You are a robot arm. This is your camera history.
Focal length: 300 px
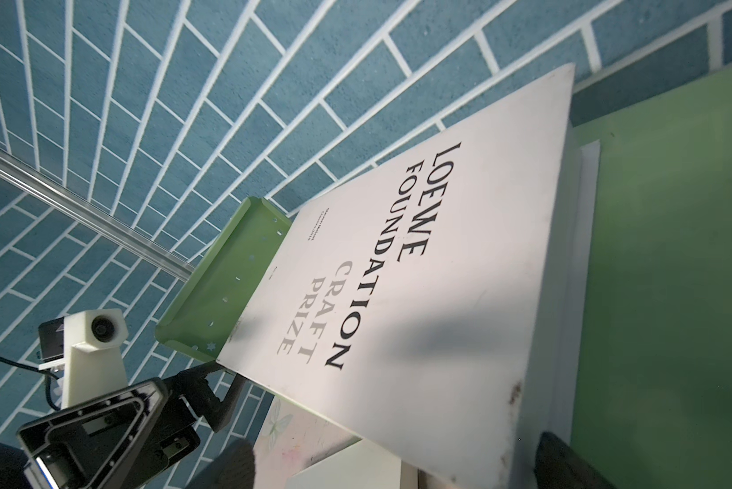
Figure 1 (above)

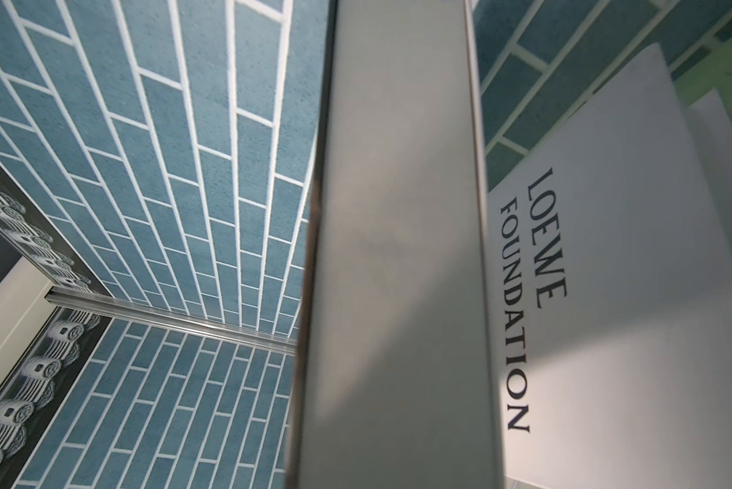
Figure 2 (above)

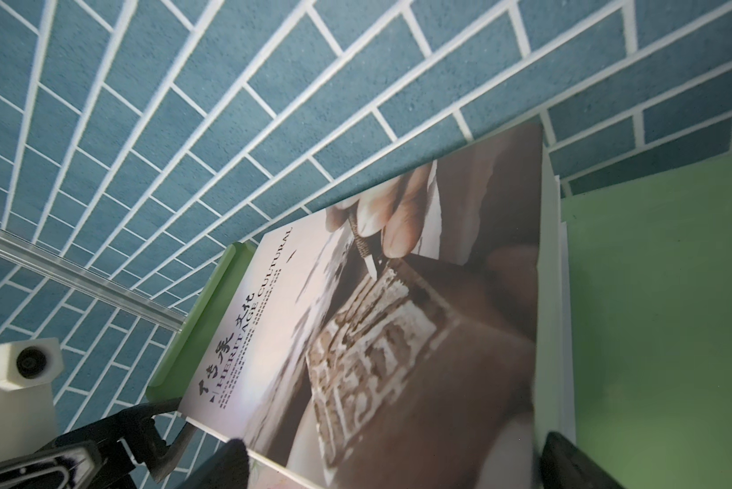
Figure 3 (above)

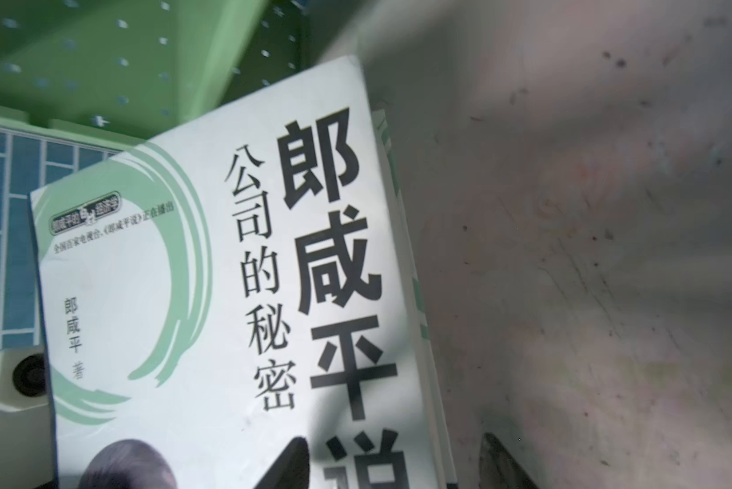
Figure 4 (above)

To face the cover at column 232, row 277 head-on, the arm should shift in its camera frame up.
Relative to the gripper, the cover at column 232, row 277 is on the left.
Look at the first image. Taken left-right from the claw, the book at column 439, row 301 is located 2.3 centimetres right.
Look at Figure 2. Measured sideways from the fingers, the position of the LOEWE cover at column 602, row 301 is 9.3 centimetres right.
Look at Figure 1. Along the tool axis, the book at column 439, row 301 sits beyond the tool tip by 4.6 centimetres.
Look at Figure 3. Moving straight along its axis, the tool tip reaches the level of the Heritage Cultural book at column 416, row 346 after 3.7 centimetres.
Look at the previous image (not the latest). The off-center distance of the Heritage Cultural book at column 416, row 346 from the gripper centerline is 1.3 centimetres right.
